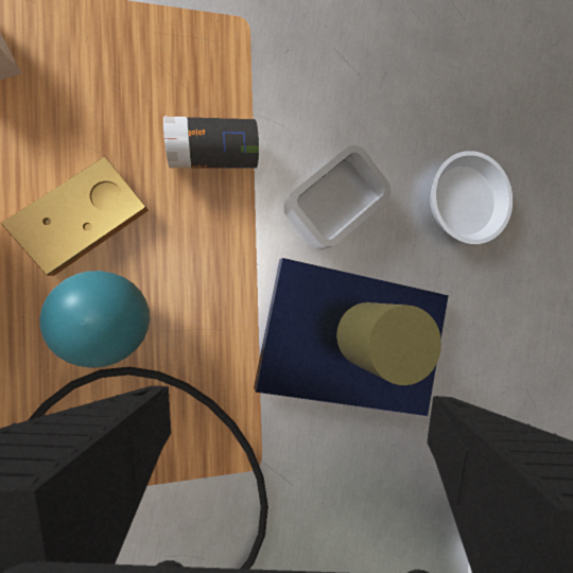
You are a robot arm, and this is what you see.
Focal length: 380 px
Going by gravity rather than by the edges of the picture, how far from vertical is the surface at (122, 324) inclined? Roughly 51°
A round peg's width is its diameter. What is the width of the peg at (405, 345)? Roughly 2 inches
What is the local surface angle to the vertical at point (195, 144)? Roughly 66°
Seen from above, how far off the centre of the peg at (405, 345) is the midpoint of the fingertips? Roughly 4 inches
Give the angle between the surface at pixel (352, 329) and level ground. Roughly 90°
